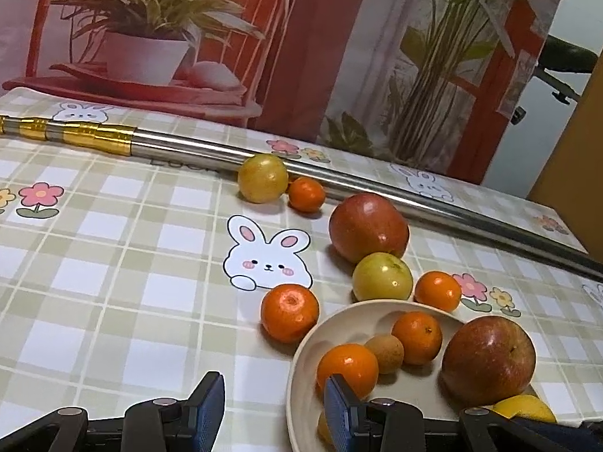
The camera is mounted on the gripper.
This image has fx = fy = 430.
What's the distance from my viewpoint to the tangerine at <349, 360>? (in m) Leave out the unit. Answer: 0.245
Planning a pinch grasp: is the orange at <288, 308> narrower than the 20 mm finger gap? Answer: no
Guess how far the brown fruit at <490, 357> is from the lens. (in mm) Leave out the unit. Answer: 245
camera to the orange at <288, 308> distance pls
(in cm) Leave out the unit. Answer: 27.5
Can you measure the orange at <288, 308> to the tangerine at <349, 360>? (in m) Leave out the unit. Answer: 0.054
